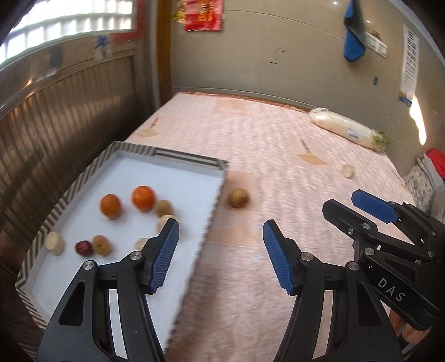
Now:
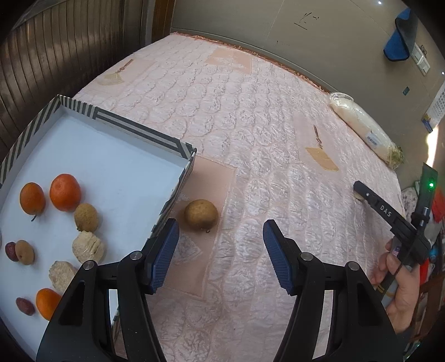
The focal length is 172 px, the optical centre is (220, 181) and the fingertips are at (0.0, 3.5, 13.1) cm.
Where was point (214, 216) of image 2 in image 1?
[246, 195]
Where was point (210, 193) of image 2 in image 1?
[240, 186]
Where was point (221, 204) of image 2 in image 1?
[249, 192]
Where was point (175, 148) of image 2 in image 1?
[215, 164]
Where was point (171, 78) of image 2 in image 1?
[194, 128]
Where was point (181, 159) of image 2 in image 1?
[219, 172]
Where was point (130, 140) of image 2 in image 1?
[182, 166]
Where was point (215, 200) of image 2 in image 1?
[245, 188]
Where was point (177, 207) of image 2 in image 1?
[223, 198]
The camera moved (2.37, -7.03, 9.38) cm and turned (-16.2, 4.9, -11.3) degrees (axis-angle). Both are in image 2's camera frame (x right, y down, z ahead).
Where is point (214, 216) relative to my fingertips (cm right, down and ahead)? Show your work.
Match in image 1: (246, 195)
Lens distortion: small
With the camera's turn undone = (246, 195) rotated by (16.2, -4.9, 11.3) degrees = (233, 150)
Parallax in y = 150 - 216 = -66 px
Pixels from centre = 150 - 181 = -31 px
Depth = (focal length * move down - pixels from centre * move ahead) / parallax = (172 * (-7.03) - (-31) * 9.38) / (-66) = (-1209.16 - (-290.78)) / (-66) = -918.38 / (-66) = 13.9 cm
Right of the camera = (x - centre x) * depth / focal length = (214 - 220) * 13.9 / 172 = -0.5 cm
Down from the camera = (y - centre y) * depth / focal length = (216 - 181) * 13.9 / 172 = 2.8 cm
Offset = (right, down, depth) - fingertips = (-0.5, 2.8, 13.9) - (0.0, 3.5, 13.1) = (-0.5, -0.7, 0.8) cm
If I closed now, would that point be between the fingertips? maybe
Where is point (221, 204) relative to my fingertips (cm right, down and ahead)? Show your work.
Match in image 1: (249, 192)
Lens distortion: small
With the camera's turn undone = (249, 192) rotated by (16.2, -4.9, 11.3) degrees = (237, 147)
Parallax in y = 147 - 204 = -57 px
Pixels from centre = 147 - 181 = -34 px
Depth = (focal length * move down - pixels from centre * move ahead) / parallax = (172 * (-7.03) - (-34) * 9.38) / (-57) = (-1209.16 - (-318.92)) / (-57) = -890.24 / (-57) = 15.6 cm
Right of the camera = (x - centre x) * depth / focal length = (221 - 220) * 15.6 / 172 = 0.1 cm
Down from the camera = (y - centre y) * depth / focal length = (204 - 181) * 15.6 / 172 = 2.1 cm
Offset = (right, down, depth) - fingertips = (0.1, 2.1, 15.6) - (0.0, 3.5, 13.1) = (0.1, -1.4, 2.5) cm
If I closed now, would that point be between the fingertips? no
